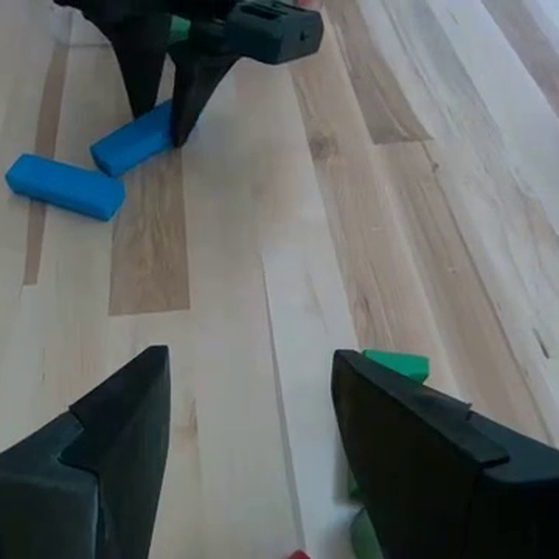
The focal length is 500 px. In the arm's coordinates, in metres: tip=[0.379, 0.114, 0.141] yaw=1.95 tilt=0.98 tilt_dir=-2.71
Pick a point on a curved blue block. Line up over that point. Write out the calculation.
Curved blue block: pixel (48, 180)
Where the gripper would land: (259, 505)
Error right in the picture ≈ -0.122 m
Error up in the picture ≈ 0.189 m
Picture right, in the arm's axes = (cos(yaw), sin(yaw)) = (cos(1.95), sin(1.95)) = (-0.370, 0.929)
Picture up, in the arm's axes = (-sin(yaw), cos(yaw)) = (-0.929, -0.370)
Move = error right × picture right + error up × picture up = -0.122 × (-0.370, 0.929) + 0.189 × (-0.929, -0.370) = (-0.130, -0.183) m
Goal = tip + move = (0.379, 0.114) + (-0.130, -0.183) = (0.249, -0.069) m
Distance to move = √((-0.130)² + (-0.183)²) = 0.224 m
Lined up before moving (within 0.02 m)? 0.224 ≥ 0.02, so no
